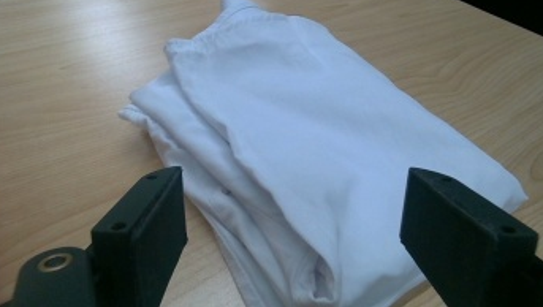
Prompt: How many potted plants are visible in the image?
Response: None are visible.

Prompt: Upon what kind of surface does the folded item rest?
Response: On a wood-grained surface.

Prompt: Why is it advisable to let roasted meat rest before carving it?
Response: Resting the meat helps it retain its juices when it is carved.

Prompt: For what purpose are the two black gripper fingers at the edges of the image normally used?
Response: They are normally used to grasp and hold objects.

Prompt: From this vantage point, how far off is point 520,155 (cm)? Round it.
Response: 26 centimetres

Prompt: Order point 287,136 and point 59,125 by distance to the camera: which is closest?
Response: point 287,136

